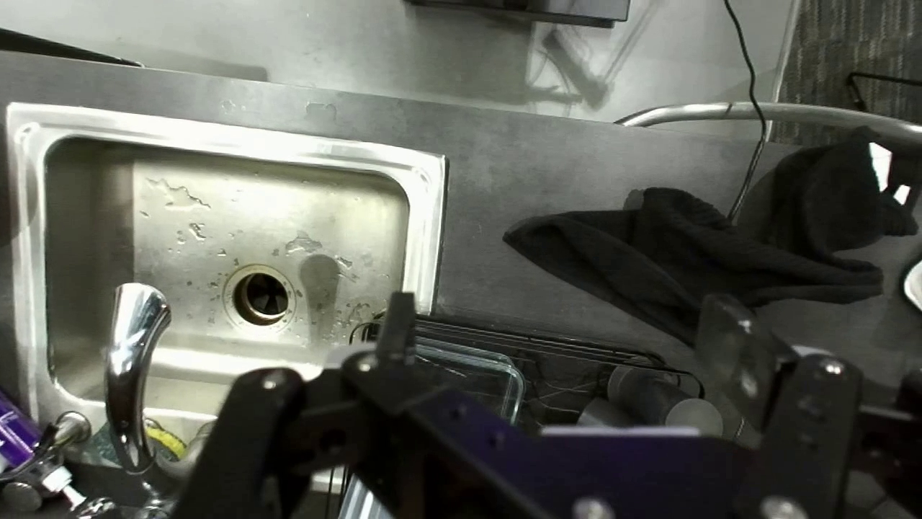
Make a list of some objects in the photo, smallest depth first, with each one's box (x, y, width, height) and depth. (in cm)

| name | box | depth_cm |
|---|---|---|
| chrome faucet | [104, 283, 106, 235] | 52.4 |
| black cloth towel | [503, 132, 414, 213] | 63.7 |
| clear glass container | [339, 337, 186, 182] | 65.7 |
| black wire dish rack | [303, 314, 401, 205] | 67.6 |
| stainless steel sink | [6, 104, 440, 336] | 80.6 |

